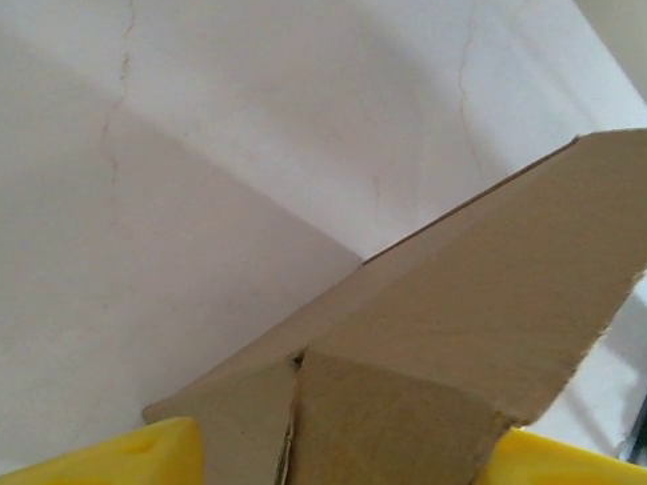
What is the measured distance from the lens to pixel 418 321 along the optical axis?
107 mm

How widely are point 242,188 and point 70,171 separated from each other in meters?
0.088

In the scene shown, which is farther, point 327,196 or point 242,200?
point 327,196

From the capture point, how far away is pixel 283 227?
297 millimetres

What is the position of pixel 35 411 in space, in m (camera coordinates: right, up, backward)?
(-0.117, -0.068, -0.208)

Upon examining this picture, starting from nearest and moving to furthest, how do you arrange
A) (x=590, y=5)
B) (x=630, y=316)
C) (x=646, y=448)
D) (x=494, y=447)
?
1. (x=494, y=447)
2. (x=646, y=448)
3. (x=630, y=316)
4. (x=590, y=5)

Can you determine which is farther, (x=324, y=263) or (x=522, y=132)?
(x=522, y=132)

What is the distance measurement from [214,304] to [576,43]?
499 millimetres

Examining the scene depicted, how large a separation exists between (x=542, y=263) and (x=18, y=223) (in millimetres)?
215

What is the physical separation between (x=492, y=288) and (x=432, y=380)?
1.34 inches

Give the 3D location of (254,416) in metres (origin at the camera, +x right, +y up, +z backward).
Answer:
(-0.017, -0.042, -0.127)

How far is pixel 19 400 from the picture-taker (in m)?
0.206

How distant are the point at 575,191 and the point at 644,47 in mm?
602

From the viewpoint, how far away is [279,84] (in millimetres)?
331

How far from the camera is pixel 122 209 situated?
0.832ft

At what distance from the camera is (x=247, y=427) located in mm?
131

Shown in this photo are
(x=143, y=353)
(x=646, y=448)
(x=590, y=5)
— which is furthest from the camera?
(x=590, y=5)

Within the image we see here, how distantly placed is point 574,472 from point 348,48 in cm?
34.8

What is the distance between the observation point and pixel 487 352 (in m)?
0.092

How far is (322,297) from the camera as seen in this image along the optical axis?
0.282 meters

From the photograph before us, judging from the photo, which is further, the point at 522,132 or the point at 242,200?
the point at 522,132

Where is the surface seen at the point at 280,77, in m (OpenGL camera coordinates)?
(-0.027, 0.104, -0.333)

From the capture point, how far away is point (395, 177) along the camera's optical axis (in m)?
0.355
